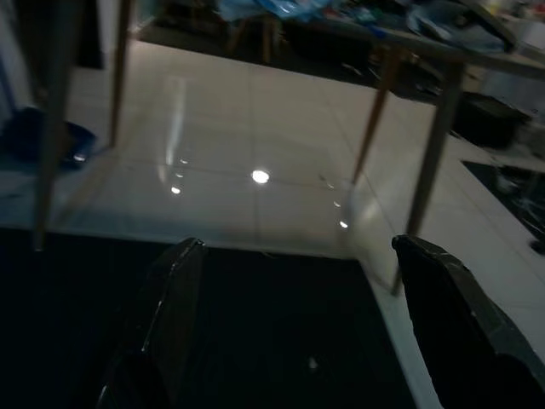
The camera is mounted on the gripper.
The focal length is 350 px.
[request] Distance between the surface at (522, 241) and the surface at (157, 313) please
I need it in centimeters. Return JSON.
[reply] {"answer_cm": 179.6}
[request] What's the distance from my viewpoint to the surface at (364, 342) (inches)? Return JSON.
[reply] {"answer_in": 36.6}
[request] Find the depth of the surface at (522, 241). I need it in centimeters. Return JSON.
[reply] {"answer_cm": 149.9}
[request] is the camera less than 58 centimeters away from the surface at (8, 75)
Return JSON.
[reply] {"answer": false}
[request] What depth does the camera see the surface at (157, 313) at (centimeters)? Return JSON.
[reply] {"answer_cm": 7.2}
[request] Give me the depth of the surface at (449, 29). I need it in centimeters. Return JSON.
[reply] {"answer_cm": 77.8}
